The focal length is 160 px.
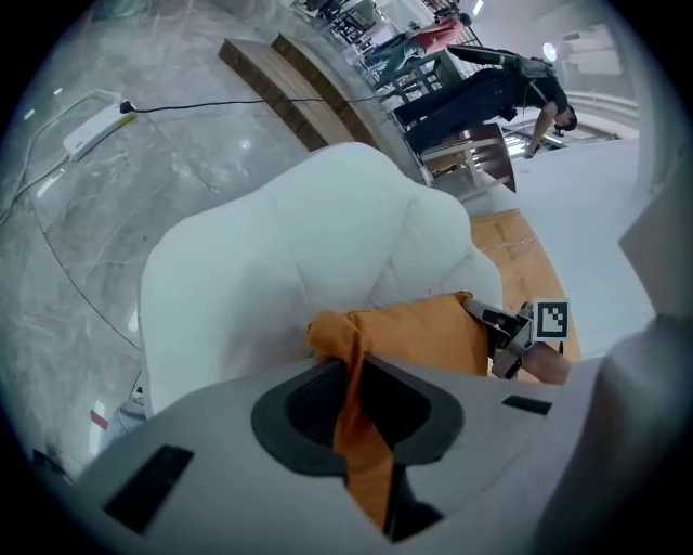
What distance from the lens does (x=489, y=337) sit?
235mm

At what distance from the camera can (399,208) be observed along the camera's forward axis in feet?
0.700

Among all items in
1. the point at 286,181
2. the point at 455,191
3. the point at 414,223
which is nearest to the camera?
the point at 286,181

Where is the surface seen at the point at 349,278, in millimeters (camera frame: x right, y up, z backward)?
(0, -4, -212)

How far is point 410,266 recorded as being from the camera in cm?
30.7

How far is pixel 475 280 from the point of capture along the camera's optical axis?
369 millimetres

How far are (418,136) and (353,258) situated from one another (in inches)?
71.84

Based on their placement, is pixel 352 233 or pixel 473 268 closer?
pixel 352 233

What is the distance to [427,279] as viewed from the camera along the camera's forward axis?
0.339m

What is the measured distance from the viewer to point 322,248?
17.2 centimetres

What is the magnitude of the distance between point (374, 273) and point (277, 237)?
15.1cm

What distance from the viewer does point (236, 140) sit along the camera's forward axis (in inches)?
15.31

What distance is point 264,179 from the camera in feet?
1.522

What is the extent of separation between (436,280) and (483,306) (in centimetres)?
13.0

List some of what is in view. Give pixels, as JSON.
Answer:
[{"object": "cushion", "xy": [417, 332]}]

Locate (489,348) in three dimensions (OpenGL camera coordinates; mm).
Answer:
(261, -137, -232)

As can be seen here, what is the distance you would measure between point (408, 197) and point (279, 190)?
17.4 centimetres

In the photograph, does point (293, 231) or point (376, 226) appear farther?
point (376, 226)
